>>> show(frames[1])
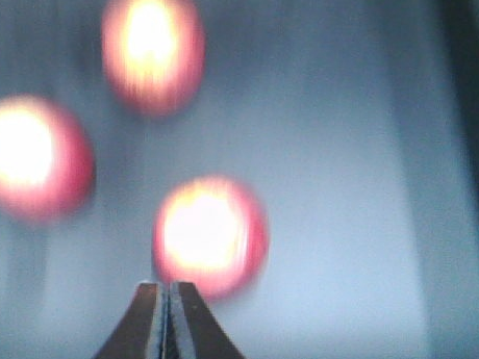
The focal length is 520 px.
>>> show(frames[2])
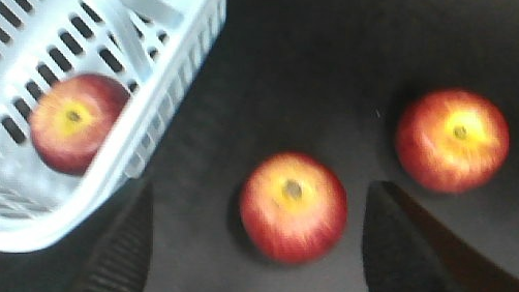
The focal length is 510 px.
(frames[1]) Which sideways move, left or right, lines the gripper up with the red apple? left
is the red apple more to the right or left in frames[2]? right
